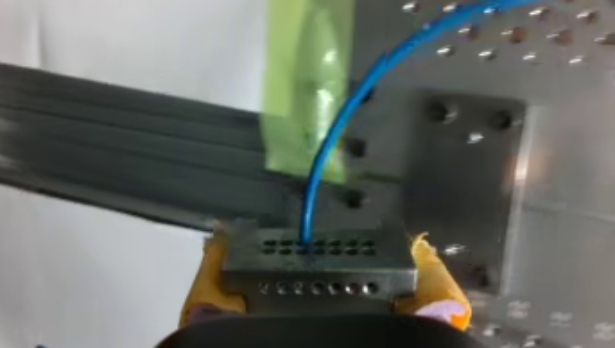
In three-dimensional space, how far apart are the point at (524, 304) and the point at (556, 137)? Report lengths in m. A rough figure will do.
0.09
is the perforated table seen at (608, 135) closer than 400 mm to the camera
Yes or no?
Yes.
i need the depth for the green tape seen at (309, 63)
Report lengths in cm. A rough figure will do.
30
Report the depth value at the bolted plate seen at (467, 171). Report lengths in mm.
271
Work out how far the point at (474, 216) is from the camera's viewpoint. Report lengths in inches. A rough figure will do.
11
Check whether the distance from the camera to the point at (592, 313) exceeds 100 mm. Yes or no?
Yes.
